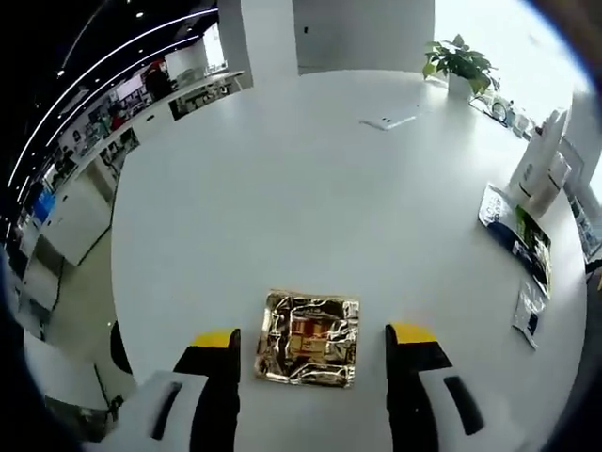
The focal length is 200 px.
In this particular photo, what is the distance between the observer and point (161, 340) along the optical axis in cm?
10.5

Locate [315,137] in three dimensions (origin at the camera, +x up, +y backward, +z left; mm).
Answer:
(140, -251, -8)

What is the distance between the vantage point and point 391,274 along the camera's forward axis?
0.440 ft

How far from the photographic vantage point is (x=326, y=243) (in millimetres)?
151

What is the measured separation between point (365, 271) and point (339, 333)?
49mm

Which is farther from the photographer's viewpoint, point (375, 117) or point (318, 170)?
point (375, 117)

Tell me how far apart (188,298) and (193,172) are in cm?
17.6

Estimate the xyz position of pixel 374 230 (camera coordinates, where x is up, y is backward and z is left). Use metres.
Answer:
(0.007, -0.156, -0.053)

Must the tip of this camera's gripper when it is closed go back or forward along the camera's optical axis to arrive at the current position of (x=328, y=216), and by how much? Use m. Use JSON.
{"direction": "forward", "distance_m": 0.042}

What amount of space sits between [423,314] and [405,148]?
0.219 meters

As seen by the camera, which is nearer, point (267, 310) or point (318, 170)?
point (267, 310)

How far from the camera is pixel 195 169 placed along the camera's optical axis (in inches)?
8.89

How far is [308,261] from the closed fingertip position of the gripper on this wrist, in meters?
0.039

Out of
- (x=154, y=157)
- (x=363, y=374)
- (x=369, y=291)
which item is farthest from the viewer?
(x=154, y=157)

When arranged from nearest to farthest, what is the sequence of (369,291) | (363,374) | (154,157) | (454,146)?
(363,374) → (369,291) → (454,146) → (154,157)

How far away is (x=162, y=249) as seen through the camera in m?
0.153

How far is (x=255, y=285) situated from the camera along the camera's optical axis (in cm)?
13.3

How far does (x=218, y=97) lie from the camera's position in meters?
2.347

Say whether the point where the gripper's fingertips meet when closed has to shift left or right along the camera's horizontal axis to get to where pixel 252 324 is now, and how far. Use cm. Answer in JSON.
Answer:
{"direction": "left", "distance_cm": 3.5}

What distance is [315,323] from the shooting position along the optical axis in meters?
0.113

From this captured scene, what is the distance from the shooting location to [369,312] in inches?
4.72

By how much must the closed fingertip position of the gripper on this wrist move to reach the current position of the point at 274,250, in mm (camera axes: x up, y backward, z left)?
(41, -25, 25)

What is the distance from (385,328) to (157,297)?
0.583ft

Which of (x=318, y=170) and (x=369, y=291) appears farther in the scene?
(x=318, y=170)

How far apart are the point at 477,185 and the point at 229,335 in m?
0.311

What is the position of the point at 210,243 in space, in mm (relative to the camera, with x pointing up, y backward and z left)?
(-4, -155, 85)

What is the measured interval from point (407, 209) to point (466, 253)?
7.1cm
